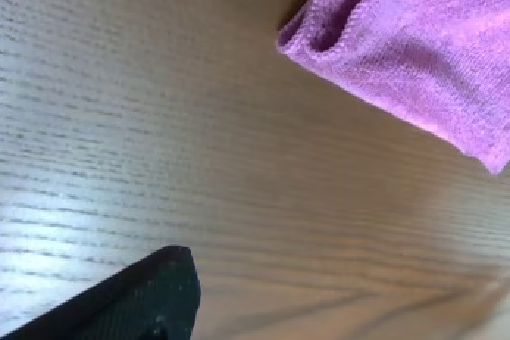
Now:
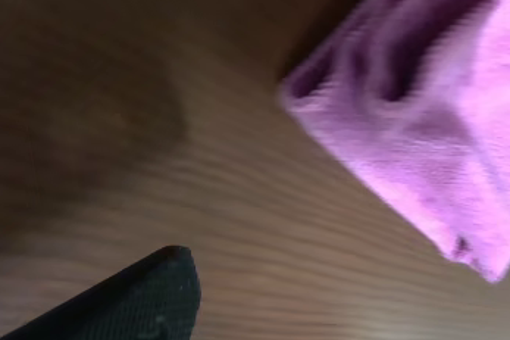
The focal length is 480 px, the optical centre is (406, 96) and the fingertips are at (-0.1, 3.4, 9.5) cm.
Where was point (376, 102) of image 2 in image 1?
[312, 52]
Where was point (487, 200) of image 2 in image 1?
[455, 112]
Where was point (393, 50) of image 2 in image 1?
[327, 14]
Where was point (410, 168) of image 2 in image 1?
[380, 88]
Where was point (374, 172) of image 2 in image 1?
[360, 91]
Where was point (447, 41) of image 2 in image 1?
[369, 4]
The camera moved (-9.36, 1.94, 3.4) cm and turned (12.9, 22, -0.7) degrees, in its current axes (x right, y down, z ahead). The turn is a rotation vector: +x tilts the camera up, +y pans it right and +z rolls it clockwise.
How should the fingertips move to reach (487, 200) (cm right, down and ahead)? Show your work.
Same point in image 1: (455, 112)
Lens distortion: small
With the camera's turn undone = (455, 112) rotated by (-12.9, -22, 0.7) degrees = (263, 226)
Shift in x = 263 - 487 = -224 px
Pixels from centre = 263 - 406 = -143 px
Depth = (focal length × move right - pixels from centre × move ahead) / shift = (480 × (-9.36) - (-143) × 3.4) / (-224) = (-4492.8 - (-486.2)) / (-224) = -4006.6 / (-224) = 17.9 cm
Right of the camera = (x - centre x) × depth / focal length = (487 - 406) × 17.9 / 480 = 3.0 cm
Down from the camera = (y - centre y) × depth / focal length = (200 - 96) × 17.9 / 480 = 3.9 cm
From the fingertips = (right, down, depth) - fingertips = (3.0, 3.9, 17.9) - (-0.1, 3.4, 9.5) = (3.1, 0.5, 8.4) cm
Between the fingers? no
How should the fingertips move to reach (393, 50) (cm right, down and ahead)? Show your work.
Same point in image 1: (327, 14)
Lens distortion: small
With the camera's turn undone = (327, 14) rotated by (-12.9, -22, 0.7) degrees = (116, 118)
Shift in x = 116 - 393 = -277 px
Pixels from centre = 116 - 406 = -290 px
Depth = (focal length × move right - pixels from centre × move ahead) / shift = (480 × (-9.36) - (-290) × 3.4) / (-277) = (-4492.8 - (-986)) / (-277) = -3506.8 / (-277) = 12.7 cm
Right of the camera = (x - centre x) × depth / focal length = (393 - 406) × 12.7 / 480 = -0.3 cm
Down from the camera = (y - centre y) × depth / focal length = (50 - 96) × 12.7 / 480 = -1.2 cm
From the fingertips = (right, down, depth) - fingertips = (-0.3, -1.2, 12.7) - (-0.1, 3.4, 9.5) = (-0.2, -4.6, 3.2) cm
Between the fingers? no
